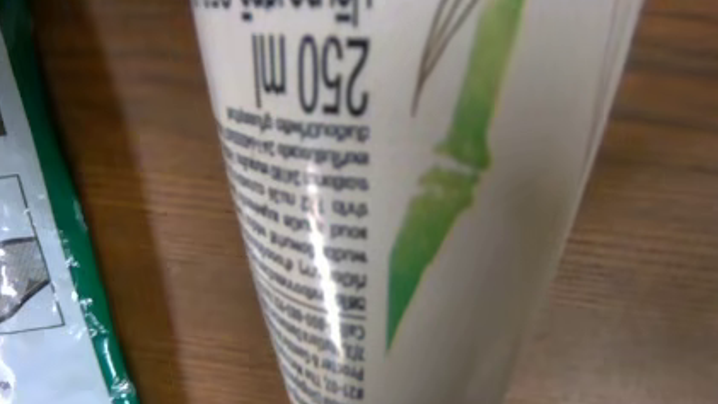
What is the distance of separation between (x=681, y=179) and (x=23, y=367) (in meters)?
0.176

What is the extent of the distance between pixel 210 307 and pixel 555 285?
91 mm

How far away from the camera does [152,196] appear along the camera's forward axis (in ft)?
0.475

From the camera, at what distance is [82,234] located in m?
0.147

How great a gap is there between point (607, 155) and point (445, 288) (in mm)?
80

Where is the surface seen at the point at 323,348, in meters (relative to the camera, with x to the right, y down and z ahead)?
(-0.004, 0.017, 0.065)

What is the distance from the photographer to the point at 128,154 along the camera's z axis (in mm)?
142

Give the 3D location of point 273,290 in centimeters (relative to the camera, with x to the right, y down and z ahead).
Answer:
(-1.0, 1.1, 6.7)

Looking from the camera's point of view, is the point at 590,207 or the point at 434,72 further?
the point at 590,207

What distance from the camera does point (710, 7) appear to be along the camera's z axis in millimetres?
111

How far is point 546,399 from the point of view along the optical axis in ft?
0.478

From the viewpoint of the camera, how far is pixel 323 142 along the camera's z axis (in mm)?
56

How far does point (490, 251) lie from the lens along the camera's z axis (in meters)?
0.062

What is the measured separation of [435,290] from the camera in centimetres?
6.2

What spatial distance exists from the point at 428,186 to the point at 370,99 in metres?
0.011

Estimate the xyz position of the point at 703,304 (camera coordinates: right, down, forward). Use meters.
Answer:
(0.085, 0.025, 0.131)

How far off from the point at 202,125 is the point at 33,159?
0.128 ft

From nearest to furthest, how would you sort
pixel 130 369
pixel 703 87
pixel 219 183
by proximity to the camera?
1. pixel 703 87
2. pixel 219 183
3. pixel 130 369

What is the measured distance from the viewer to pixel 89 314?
0.497 ft

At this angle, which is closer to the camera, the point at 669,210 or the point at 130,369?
the point at 669,210

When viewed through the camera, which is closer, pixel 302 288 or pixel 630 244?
pixel 302 288

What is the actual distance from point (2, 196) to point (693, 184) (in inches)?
6.31

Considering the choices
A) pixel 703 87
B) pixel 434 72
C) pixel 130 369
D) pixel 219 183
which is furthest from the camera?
pixel 130 369
